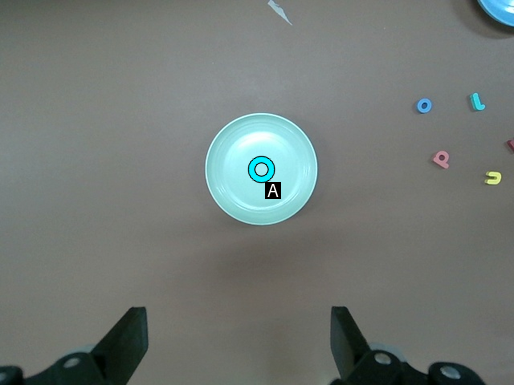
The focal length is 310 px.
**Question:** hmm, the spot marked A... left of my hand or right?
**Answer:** right

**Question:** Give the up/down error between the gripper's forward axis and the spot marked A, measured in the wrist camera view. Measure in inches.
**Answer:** up by 3.0

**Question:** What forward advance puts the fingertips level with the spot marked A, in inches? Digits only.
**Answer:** 16.3

